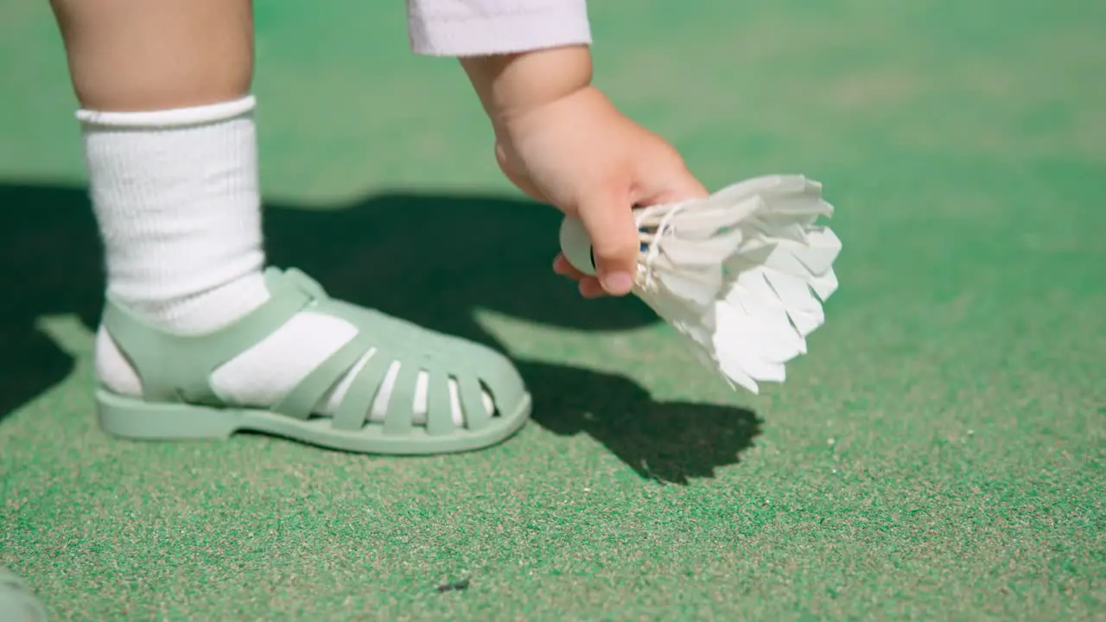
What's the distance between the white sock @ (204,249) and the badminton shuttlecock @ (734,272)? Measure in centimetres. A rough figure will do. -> It's about 17 centimetres.
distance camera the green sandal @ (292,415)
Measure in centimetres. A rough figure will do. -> The camera is 58 centimetres from the green sandal @ (292,415).
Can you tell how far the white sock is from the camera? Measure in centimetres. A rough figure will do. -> 57 centimetres or so.
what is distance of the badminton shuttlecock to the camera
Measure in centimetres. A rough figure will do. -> The badminton shuttlecock sits about 54 centimetres away.
